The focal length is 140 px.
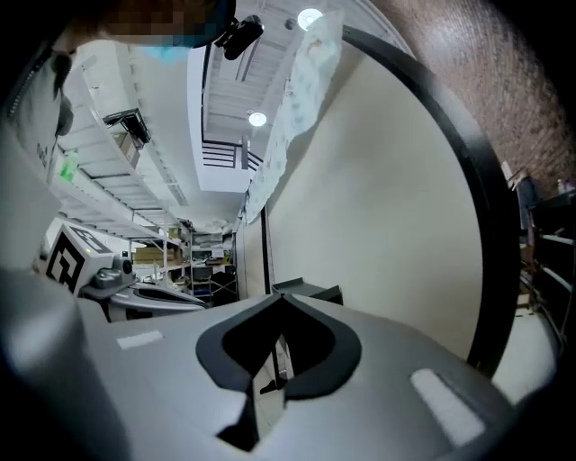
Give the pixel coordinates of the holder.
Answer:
(308,293)

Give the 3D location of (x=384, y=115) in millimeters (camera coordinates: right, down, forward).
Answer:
(137, -155, 131)

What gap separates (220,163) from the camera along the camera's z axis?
283.2 centimetres

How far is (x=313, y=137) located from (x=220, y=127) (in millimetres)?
4537

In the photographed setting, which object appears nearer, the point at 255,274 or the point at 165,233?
the point at 255,274

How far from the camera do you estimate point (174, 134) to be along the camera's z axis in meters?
1.149

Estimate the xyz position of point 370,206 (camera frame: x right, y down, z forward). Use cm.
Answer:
(12.6, -3.2, 18.4)

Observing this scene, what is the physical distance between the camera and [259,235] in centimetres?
99.3

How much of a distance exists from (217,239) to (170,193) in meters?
1.591

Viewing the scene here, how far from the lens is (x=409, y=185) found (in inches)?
4.85

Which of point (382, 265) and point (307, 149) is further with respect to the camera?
point (307, 149)

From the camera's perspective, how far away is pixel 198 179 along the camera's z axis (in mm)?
2119

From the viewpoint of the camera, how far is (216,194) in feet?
8.641

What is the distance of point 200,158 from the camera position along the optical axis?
80.17 inches

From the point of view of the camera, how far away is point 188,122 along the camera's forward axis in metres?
1.048

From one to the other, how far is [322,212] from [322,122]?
215mm

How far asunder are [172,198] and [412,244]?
3997mm
